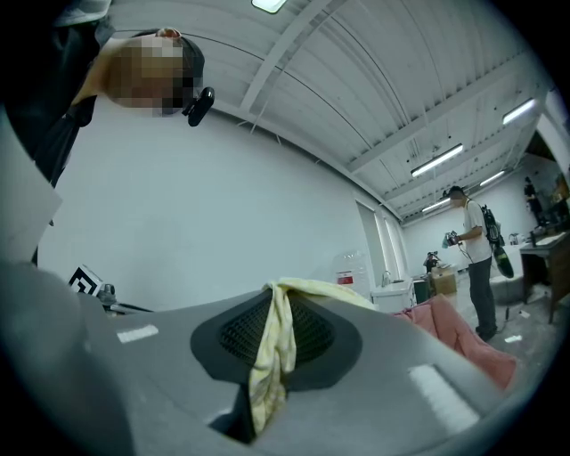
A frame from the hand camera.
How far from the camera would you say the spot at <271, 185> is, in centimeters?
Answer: Estimated at 121.5 cm.
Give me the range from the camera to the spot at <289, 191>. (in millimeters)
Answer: 1331 mm.
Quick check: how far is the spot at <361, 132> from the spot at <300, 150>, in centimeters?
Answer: Somewhere around 93.4 cm.
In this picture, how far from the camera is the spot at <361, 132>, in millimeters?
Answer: It's 1562 mm away.
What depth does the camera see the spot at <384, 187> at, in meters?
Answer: Estimated at 2.881 m.
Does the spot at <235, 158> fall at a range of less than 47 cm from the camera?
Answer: no
